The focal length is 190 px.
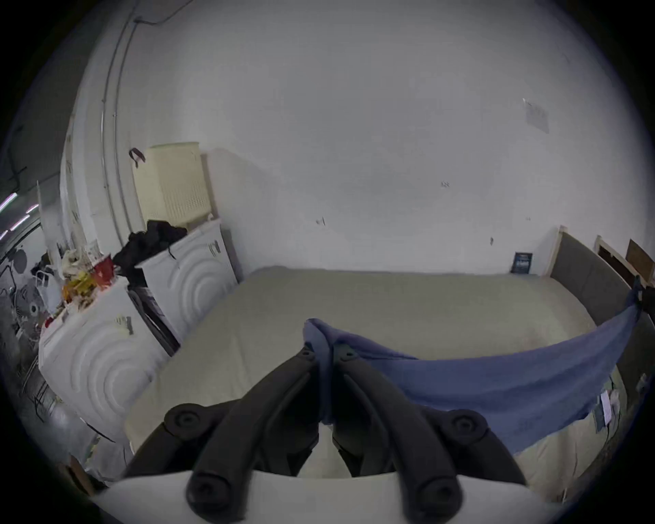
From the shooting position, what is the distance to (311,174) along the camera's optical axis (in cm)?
92.6

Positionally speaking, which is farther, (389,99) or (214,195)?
(214,195)

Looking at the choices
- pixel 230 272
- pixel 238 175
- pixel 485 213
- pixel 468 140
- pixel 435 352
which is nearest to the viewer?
pixel 435 352

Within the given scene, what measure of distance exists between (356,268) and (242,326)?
0.693m

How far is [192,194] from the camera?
2.902ft

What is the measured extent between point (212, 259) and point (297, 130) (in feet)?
2.759

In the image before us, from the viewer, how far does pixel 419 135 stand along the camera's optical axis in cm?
71.6

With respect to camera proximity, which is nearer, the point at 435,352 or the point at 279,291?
the point at 435,352

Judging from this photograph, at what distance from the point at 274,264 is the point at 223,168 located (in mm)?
711

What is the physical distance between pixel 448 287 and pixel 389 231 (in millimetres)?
419

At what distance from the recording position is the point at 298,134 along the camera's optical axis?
0.834 metres

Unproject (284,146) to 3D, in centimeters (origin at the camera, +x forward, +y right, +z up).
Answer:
(87.7, -22.6, 60.7)

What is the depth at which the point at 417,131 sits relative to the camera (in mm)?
709

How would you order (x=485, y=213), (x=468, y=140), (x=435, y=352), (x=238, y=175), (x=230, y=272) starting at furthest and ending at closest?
(x=230, y=272) → (x=238, y=175) → (x=485, y=213) → (x=468, y=140) → (x=435, y=352)

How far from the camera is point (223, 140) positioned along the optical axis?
35.79 inches

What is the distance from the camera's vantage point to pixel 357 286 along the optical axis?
3.042 feet

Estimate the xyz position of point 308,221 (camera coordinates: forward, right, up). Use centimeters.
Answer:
(105.3, -10.8, 22.7)

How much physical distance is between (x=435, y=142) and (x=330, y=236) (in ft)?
2.446

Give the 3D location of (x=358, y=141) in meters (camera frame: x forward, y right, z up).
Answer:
(0.798, 0.143, 0.578)

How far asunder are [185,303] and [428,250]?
1292 mm

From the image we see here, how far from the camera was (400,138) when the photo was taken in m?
0.747

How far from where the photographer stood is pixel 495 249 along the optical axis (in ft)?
2.794

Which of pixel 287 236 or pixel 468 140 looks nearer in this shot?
pixel 468 140
